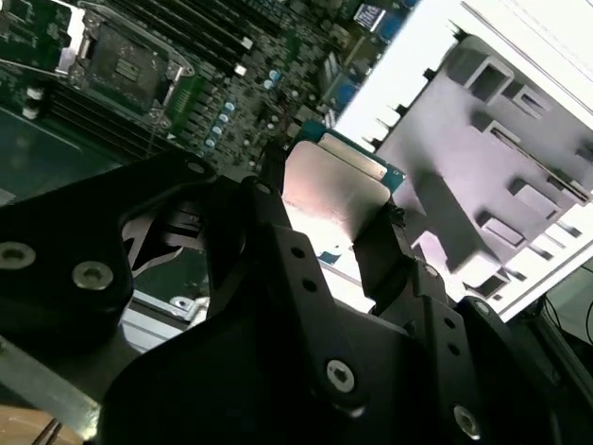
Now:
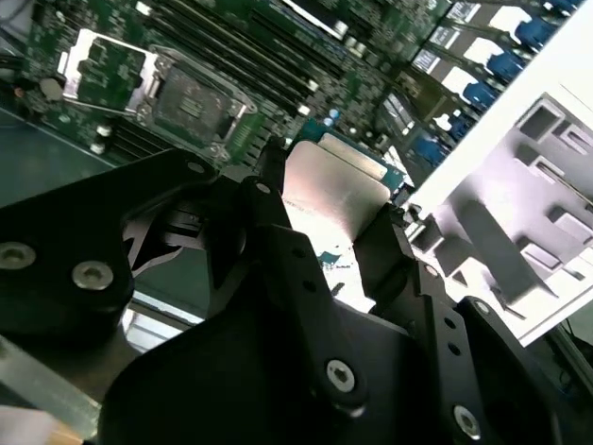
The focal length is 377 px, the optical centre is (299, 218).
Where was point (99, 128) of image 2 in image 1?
[29, 91]
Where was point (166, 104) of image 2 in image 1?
[100, 66]
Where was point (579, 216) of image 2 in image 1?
[540, 189]
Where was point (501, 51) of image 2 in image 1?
out of view
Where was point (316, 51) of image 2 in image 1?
[253, 8]
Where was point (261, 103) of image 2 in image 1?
[198, 65]
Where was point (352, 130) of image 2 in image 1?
[294, 93]
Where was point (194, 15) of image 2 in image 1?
out of view
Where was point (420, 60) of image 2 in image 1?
[362, 17]
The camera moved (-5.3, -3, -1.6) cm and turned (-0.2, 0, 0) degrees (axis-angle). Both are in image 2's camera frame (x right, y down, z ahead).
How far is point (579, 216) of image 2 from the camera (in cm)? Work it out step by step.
In image 1: (540, 189)
Lens distortion: small
Corrected for the turn = (540, 189) rotated by (0.2, 0, 0) degrees = (540, 188)
Shift in x = 540 - 579 = -39 px
Pixels from centre = 540 - 299 = 241 px
Depth = (focal length * move right - pixels from centre * move ahead) / shift = (377 * (-5.3) - 241 * (-1.6)) / (-39) = (-1998.1 - (-385.6)) / (-39) = -1612.5 / (-39) = 41.3 cm
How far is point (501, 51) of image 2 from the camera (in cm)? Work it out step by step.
In image 1: out of view, so can't triangulate
Depth by eye: about 21.0 cm
